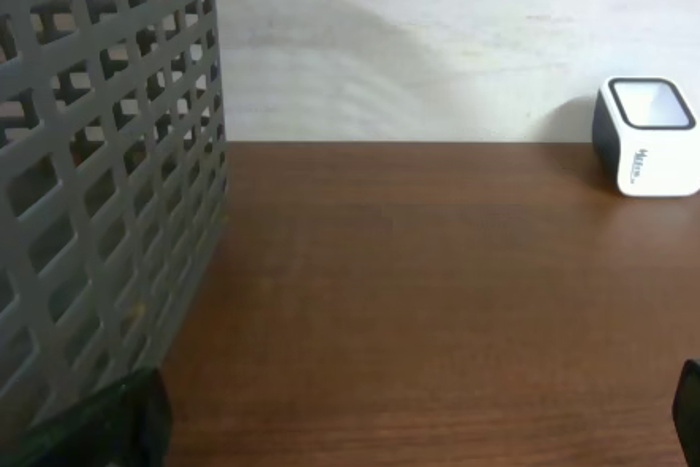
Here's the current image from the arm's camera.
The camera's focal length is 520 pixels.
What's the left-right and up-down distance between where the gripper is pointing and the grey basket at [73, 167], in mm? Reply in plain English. 131 mm left and 3 mm up in the end effector's frame.
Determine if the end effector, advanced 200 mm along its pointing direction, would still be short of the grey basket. No.
